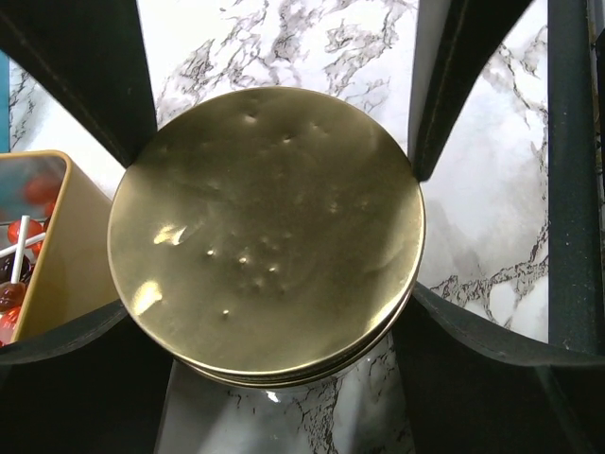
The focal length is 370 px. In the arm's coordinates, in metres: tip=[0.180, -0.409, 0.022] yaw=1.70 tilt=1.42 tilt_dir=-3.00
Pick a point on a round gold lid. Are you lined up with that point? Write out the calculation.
Round gold lid: pixel (267, 219)
Going straight down, the gripper lands at: (289, 278)
Error right in the picture ≈ 0.003 m
Error up in the picture ≈ -0.010 m, ignoring height (the point only appears above the landing spot because of the viewpoint)
Picture right, in the arm's axes = (cos(yaw), sin(yaw)) = (cos(1.70), sin(1.70)) = (-0.129, 0.992)
Picture up, in the arm's axes = (-sin(yaw), cos(yaw)) = (-0.992, -0.129)
Move = error right · picture right + error up · picture up = 0.003 · (-0.129, 0.992) + (-0.010) · (-0.992, -0.129) = (0.010, 0.004) m
New position = tip + move = (0.180, -0.409) + (0.010, 0.004) = (0.190, -0.405) m
Length of the move = √(0.010² + 0.004²) = 0.011 m
Lined up (within 0.02 m)? 0.011 < 0.02, so yes
